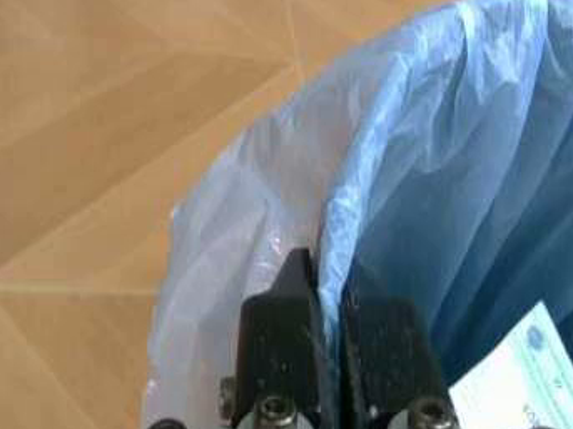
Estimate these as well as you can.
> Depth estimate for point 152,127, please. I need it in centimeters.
About 76.9 centimeters.
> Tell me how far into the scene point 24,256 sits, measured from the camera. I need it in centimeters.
About 60.3 centimeters.
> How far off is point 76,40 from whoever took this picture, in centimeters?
About 85.8 centimeters.
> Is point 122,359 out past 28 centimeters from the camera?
Yes.
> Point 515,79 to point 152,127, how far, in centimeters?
About 64.9 centimeters.
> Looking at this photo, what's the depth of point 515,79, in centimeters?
About 17.8 centimeters.
